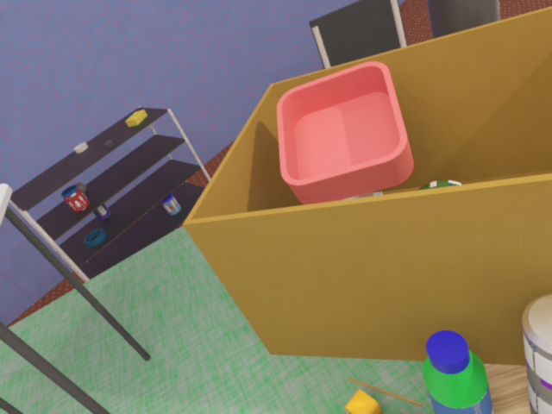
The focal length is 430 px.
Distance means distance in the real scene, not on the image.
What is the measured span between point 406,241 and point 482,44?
30.5cm

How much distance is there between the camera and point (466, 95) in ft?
1.791

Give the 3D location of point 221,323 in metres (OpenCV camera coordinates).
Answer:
(-0.077, 0.163, 0.600)

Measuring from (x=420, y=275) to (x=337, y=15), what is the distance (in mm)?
1933

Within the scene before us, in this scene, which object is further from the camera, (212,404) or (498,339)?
(212,404)

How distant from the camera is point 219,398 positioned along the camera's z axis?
0.505m

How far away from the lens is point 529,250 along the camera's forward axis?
314mm

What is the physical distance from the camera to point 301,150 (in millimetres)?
522

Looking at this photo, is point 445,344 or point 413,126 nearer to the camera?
point 445,344

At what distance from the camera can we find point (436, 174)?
2.081 ft

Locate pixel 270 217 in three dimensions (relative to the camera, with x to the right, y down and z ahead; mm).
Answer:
(-5, 9, 366)

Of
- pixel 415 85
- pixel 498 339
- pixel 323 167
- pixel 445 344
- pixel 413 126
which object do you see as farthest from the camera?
pixel 413 126

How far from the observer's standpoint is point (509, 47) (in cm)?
49.6

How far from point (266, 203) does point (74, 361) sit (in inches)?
15.66

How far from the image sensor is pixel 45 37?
2.445 metres

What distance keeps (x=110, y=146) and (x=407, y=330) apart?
1.685 metres

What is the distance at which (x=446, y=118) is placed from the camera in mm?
573
